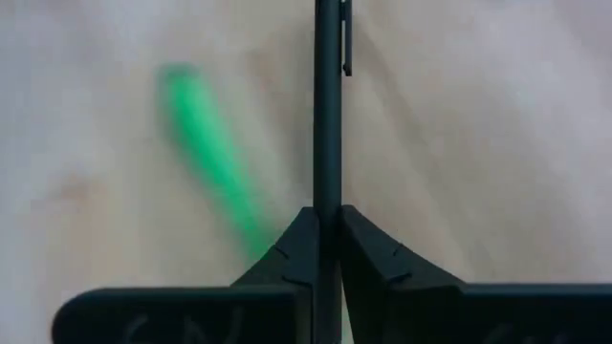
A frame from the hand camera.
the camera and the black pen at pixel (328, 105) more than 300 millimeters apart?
No.

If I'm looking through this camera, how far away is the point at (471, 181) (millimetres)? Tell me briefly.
Approximately 109 millimeters.

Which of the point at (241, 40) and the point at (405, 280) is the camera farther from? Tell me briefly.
The more distant is the point at (241, 40).

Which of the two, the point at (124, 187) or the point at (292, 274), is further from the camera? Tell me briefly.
The point at (124, 187) is farther.

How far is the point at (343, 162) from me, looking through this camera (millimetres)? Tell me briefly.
I'd estimate 120 millimeters.

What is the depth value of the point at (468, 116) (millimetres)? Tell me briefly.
111 millimeters.

